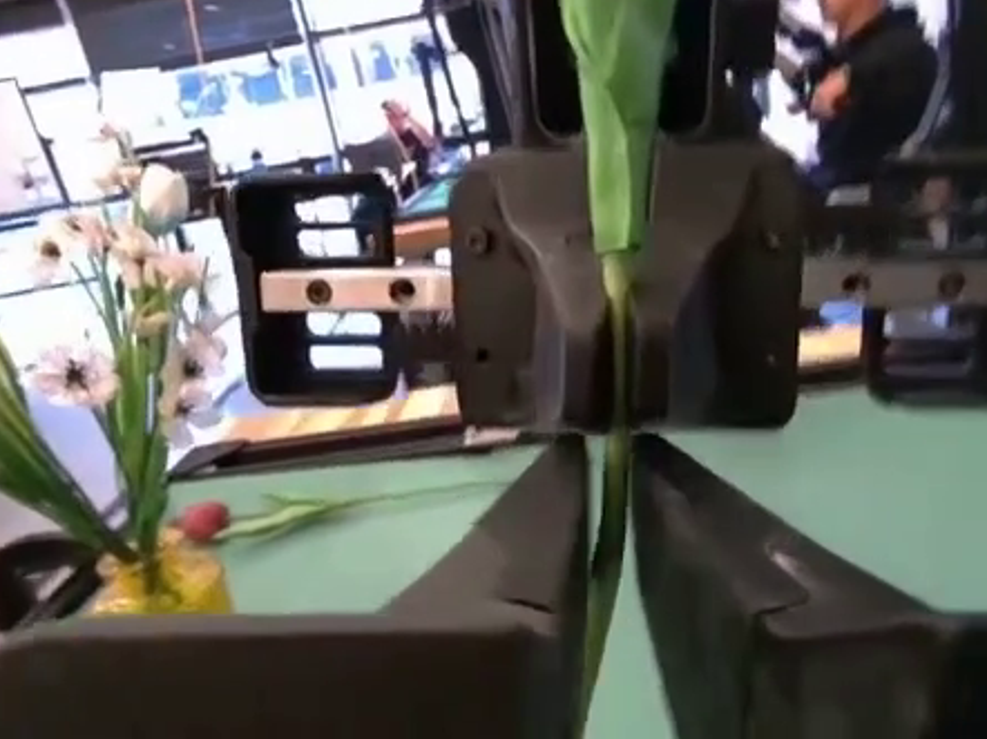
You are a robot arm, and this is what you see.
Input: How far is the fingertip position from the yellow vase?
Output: It's 392 mm.
